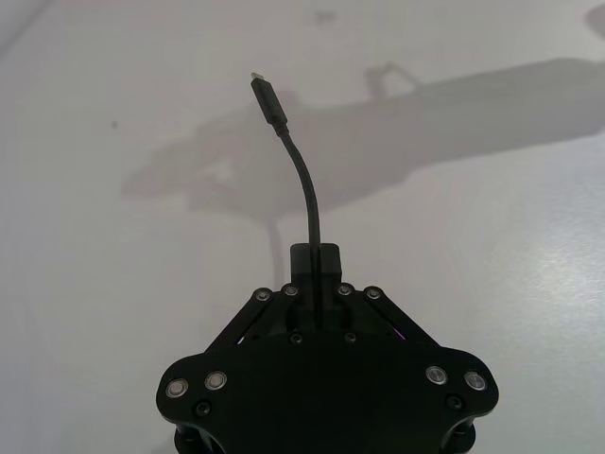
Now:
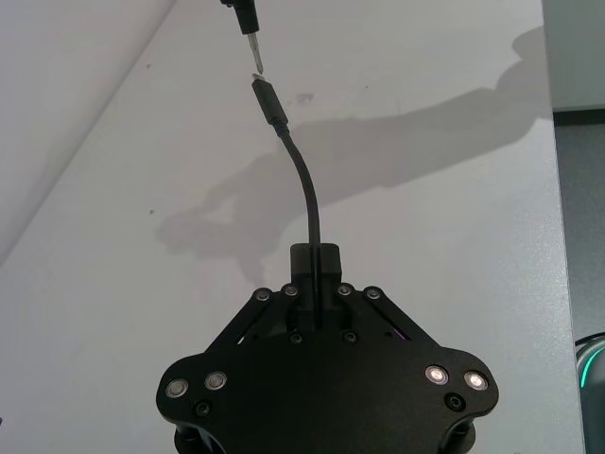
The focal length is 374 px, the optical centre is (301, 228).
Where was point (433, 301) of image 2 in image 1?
[459, 280]
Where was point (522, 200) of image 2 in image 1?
[573, 182]
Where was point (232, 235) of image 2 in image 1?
[223, 169]
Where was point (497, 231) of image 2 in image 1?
[541, 211]
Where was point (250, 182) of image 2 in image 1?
[253, 110]
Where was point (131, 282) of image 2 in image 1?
[92, 206]
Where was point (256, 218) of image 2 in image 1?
[256, 154]
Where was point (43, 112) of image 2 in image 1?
out of view
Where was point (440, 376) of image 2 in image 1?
on the gripper
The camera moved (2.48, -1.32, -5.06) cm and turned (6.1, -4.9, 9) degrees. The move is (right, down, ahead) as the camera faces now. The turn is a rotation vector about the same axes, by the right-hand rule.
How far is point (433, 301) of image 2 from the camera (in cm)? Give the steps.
In image 1: (459, 280)
Lens distortion: small
Without the rotation = (459, 280) rotated by (-6.1, 4.9, -9) degrees = (511, 295)
Parallax in x = 511 - 433 = 78 px
Pixels from centre = 511 - 301 = 210 px
Depth = (focal length · move right - pixels from centre · move ahead) / parallax = (374 · 2.48 - 210 · (-5.06)) / 78 = (927.52 - (-1062.6)) / 78 = 1990.12 / 78 = 25.5 cm
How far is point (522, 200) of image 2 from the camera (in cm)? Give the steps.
In image 1: (573, 182)
Lens distortion: small
Without the rotation = (573, 182) rotated by (-6.1, 4.9, -9) degrees = (613, 173)
Parallax in x = 613 - 522 = 91 px
Pixels from centre = 613 - 301 = 312 px
Depth = (focal length · move right - pixels from centre · move ahead) / parallax = (374 · 2.48 - 312 · (-5.06)) / 91 = (927.52 - (-1578.72)) / 91 = 2506.24 / 91 = 27.5 cm
